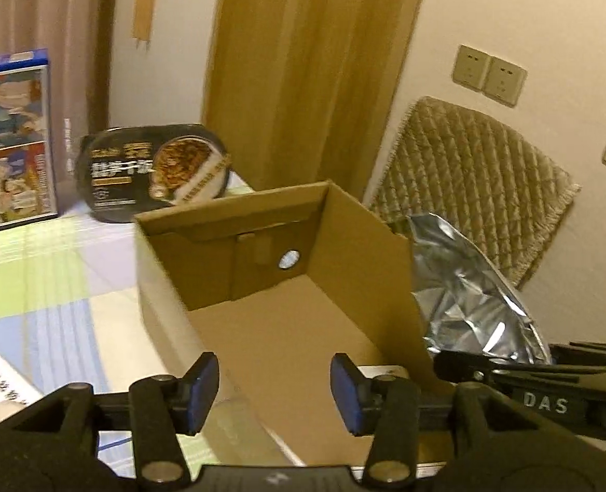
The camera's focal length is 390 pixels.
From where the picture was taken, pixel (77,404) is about 8 centimetres away.
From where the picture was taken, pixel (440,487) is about 5 centimetres away.
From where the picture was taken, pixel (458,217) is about 76 centimetres away.
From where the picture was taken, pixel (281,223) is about 39 centimetres away.
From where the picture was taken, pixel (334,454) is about 29 centimetres away.
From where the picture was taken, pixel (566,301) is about 66 centimetres away.
